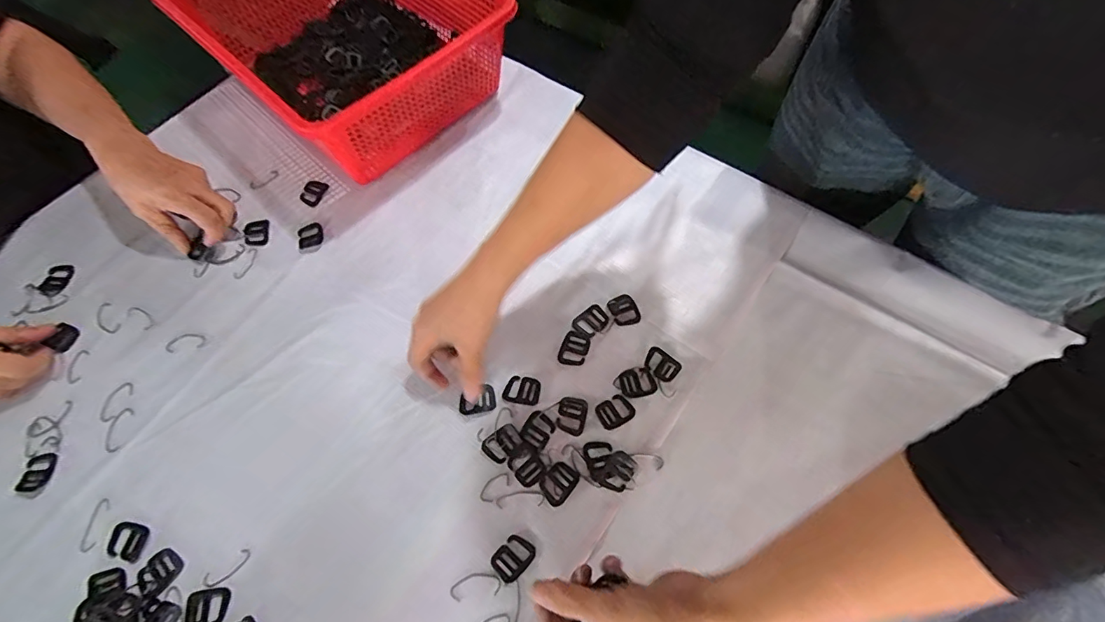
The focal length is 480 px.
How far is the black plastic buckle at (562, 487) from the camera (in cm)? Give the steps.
Edges: (574, 468), (548, 503)
Actual span ≈ 3.7 cm
Apparent span = √((574 − 548)² + (503 − 468)²) = 44 px
Distance from the camera = focal length × actual span ÷ apparent span = 480 × 3.7 ÷ 44 = 40.4 cm
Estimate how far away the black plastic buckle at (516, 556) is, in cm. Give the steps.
Edges: (530, 541), (497, 576)
Actual span ≈ 3.8 cm
Apparent span = √((530 − 497)² + (576 − 541)²) = 48 px
Distance from the camera = focal length × actual span ÷ apparent span = 480 × 3.8 ÷ 48 = 38.0 cm
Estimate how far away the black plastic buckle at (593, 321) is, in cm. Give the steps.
Edges: (575, 331), (603, 309)
Actual span ≈ 3.5 cm
Apparent span = √((603 − 575)² + (331 − 309)²) = 36 px
Distance from the camera = focal length × actual span ÷ apparent span = 480 × 3.5 ÷ 36 = 46.7 cm
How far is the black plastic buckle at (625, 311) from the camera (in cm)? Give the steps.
Edges: (619, 295), (633, 324)
Actual span ≈ 3.2 cm
Apparent span = √((633 − 619)² + (324 − 295)²) = 32 px
Distance from the camera = focal length × actual span ÷ apparent span = 480 × 3.2 ÷ 32 = 48.0 cm
